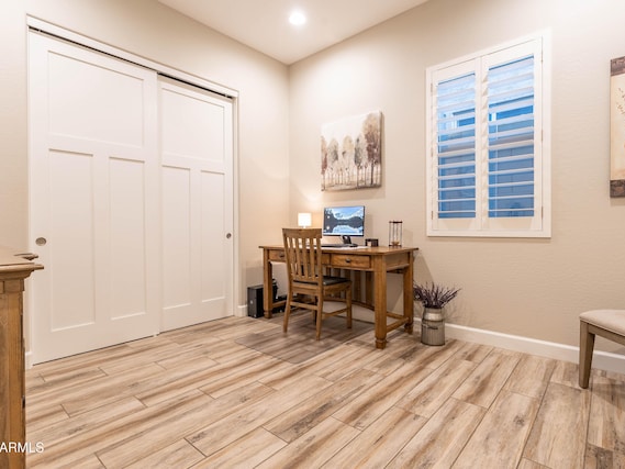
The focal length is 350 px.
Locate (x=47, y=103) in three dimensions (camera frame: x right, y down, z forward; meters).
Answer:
(-1.91, -0.94, 2.54)

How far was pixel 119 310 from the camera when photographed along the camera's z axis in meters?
2.93

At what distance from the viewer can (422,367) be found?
240cm

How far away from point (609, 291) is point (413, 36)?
258 cm

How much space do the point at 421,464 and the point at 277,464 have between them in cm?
59

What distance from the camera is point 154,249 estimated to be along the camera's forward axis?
3.14 m

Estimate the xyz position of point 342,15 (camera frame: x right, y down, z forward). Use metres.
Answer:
(0.28, -2.05, 3.28)

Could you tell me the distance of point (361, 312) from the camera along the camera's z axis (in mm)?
3605

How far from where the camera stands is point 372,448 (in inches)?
60.6

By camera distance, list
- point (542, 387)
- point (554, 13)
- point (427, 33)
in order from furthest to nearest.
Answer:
point (427, 33)
point (554, 13)
point (542, 387)

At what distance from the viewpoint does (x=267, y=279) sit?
12.0ft

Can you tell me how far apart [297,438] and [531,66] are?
9.56 feet

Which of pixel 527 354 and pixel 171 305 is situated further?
pixel 171 305

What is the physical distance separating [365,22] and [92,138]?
2.67 m

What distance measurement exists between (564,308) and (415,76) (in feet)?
7.40

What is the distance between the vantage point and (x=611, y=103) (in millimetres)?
2253

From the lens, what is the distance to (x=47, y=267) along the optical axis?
2560 mm

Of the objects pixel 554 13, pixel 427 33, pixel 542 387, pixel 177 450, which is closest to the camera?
pixel 177 450

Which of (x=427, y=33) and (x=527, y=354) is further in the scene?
(x=427, y=33)

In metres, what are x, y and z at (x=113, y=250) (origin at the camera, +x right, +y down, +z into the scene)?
(-1.64, 0.14, 2.89)

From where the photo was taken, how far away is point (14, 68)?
7.76ft

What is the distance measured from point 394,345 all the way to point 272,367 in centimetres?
104

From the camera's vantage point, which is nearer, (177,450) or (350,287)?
(177,450)
